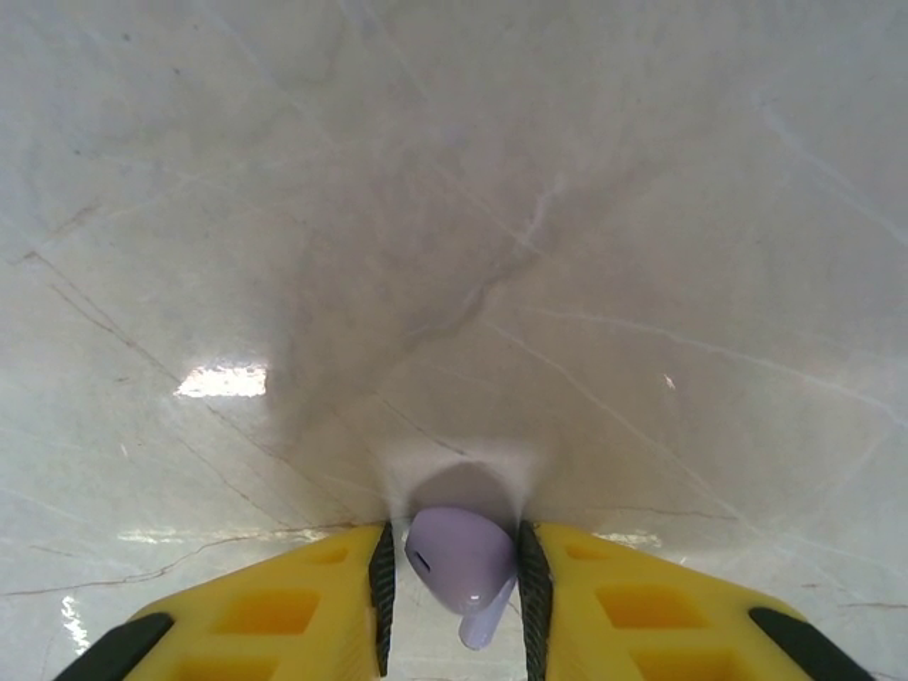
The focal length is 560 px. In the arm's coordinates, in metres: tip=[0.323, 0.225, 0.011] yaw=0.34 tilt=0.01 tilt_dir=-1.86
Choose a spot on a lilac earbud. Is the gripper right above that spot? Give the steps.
Lilac earbud: at (457, 555)
Spot straight below the gripper: (456, 552)
Error right in the image ≈ 0.000 m
Error up in the image ≈ 0.006 m
Image right, in the arm's axes = (cos(yaw), sin(yaw)) = (cos(0.34), sin(0.34)) = (0.943, 0.333)
Image up, in the arm's axes = (-sin(yaw), cos(yaw)) = (-0.333, 0.943)
Move = error right × image right + error up × image up = 0.000 × (0.943, 0.333) + 0.006 × (-0.333, 0.943) = (-0.002, 0.006) m
Target = tip + move = (0.323, 0.225) + (-0.002, 0.006) = (0.321, 0.231) m
Distance to move = √((-0.002)² + 0.006²) = 0.006 m
Lined up (within 0.02 m)? 0.006 < 0.02, so yes
